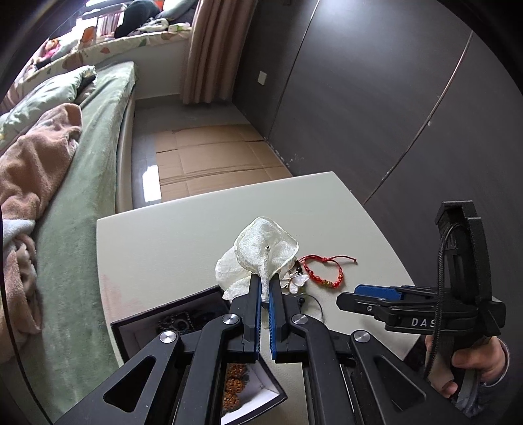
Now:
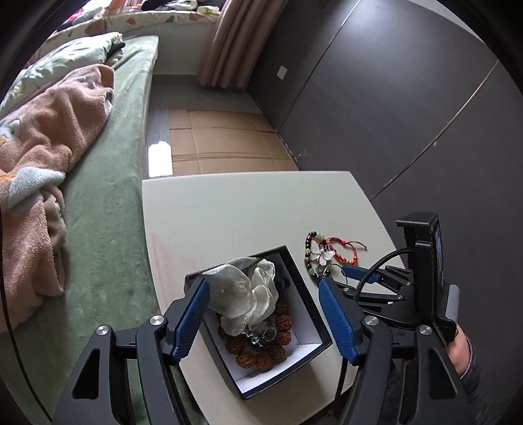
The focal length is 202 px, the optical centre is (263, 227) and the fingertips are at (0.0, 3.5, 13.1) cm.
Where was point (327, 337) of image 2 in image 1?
[281, 390]
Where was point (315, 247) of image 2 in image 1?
[285, 272]
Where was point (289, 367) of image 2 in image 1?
[243, 415]
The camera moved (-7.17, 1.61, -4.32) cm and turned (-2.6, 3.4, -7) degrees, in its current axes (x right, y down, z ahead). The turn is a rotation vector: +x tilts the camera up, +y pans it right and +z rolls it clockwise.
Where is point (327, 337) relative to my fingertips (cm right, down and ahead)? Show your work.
Match in image 1: (281, 390)
Lens distortion: too large to triangulate
Depth: about 17.1 cm
Right of the camera: about 6.3 cm
Down from the camera: about 11.0 cm
From the fingertips = (right, down, depth) - fingertips = (6.3, 11.0, 17.1) - (0.0, 3.5, 13.1) = (6.3, 7.5, 4.0) cm
Between the fingers? no
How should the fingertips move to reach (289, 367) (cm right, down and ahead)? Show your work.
Match in image 1: (243, 415)
Lens distortion: too large to triangulate
Depth: about 15.0 cm
Right of the camera: about 2.4 cm
Down from the camera: about 12.8 cm
From the fingertips = (right, down, depth) - fingertips = (2.4, 12.8, 15.0) - (0.0, 3.5, 13.1) = (2.4, 9.3, 1.9) cm
Between the fingers? no
